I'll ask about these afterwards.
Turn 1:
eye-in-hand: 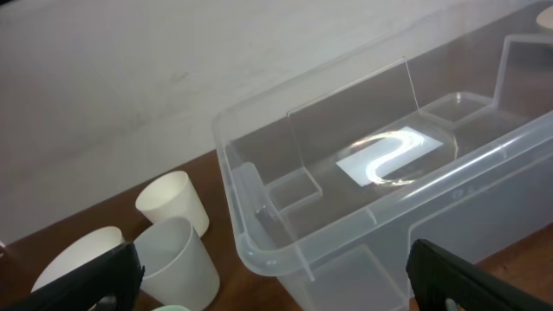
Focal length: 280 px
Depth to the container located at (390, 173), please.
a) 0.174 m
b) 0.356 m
b
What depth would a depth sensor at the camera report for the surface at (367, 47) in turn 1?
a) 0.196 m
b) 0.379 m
b
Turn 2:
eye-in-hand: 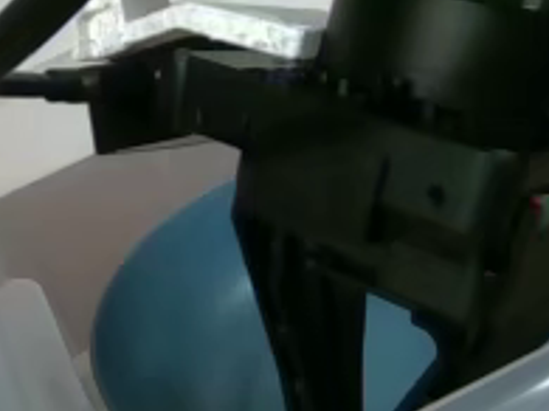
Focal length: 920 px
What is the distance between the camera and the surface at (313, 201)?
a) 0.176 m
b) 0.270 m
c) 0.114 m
a
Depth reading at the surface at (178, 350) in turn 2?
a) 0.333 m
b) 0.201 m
a
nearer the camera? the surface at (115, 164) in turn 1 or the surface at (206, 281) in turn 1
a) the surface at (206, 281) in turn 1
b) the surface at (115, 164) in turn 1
a
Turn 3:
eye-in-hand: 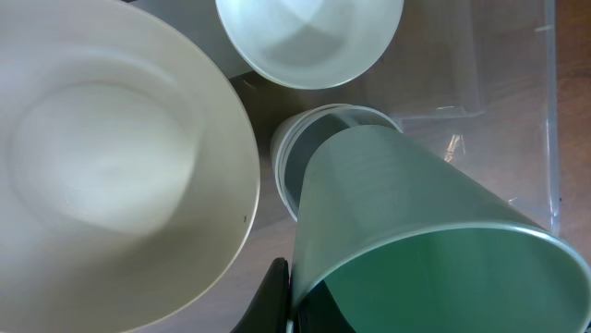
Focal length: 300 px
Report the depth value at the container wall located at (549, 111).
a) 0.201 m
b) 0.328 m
b
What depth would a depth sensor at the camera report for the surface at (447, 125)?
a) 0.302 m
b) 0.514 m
a
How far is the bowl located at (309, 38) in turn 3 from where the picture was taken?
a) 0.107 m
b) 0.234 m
b
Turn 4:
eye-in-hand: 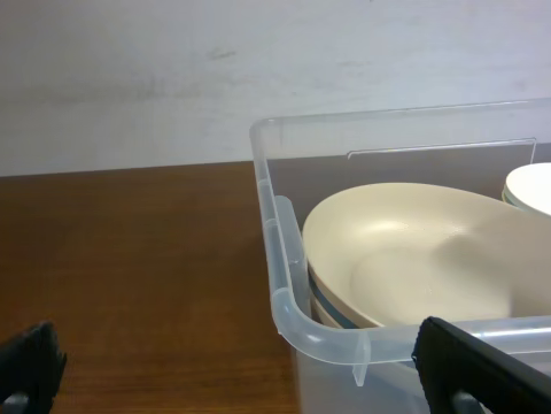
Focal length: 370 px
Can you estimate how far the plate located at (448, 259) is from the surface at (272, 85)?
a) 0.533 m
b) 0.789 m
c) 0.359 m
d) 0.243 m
c
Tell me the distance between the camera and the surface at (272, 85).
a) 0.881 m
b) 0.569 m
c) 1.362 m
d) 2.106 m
b
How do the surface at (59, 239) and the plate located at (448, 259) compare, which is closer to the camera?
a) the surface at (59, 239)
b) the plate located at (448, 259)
b
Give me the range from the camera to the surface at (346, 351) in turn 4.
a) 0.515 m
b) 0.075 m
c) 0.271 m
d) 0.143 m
d
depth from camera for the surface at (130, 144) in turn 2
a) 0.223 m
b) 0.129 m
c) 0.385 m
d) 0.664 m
a
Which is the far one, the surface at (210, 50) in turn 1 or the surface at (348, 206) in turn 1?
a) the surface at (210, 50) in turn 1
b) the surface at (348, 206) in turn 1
a
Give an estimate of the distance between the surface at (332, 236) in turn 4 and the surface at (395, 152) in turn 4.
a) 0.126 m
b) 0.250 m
a
